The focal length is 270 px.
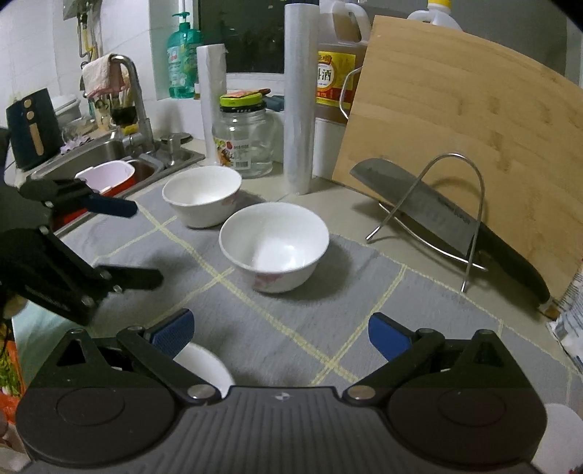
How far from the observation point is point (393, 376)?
2.37 inches

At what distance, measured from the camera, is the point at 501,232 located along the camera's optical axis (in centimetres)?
23.0

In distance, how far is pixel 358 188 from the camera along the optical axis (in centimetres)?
33.4

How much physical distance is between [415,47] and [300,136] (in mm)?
210

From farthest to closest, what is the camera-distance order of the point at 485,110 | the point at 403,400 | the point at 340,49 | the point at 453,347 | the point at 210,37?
the point at 210,37 > the point at 340,49 > the point at 485,110 > the point at 453,347 > the point at 403,400

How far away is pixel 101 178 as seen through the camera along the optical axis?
21.60 inches

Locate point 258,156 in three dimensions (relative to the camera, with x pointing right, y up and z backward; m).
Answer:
(-0.039, 0.158, -0.449)

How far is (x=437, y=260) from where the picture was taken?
315mm

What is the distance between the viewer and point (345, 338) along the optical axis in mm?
238

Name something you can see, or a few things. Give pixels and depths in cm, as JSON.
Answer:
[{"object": "sink", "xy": [109, 153], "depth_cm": 82.1}]

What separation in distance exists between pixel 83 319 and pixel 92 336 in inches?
5.48

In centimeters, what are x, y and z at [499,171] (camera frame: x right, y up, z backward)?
(23.8, 8.4, -21.6)

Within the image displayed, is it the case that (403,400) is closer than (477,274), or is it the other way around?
(403,400)

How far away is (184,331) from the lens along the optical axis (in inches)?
4.64

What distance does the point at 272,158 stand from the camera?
483mm

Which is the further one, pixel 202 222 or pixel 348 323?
pixel 202 222

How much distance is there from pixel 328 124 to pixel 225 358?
37.6cm

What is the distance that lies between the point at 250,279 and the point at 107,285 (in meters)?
0.13
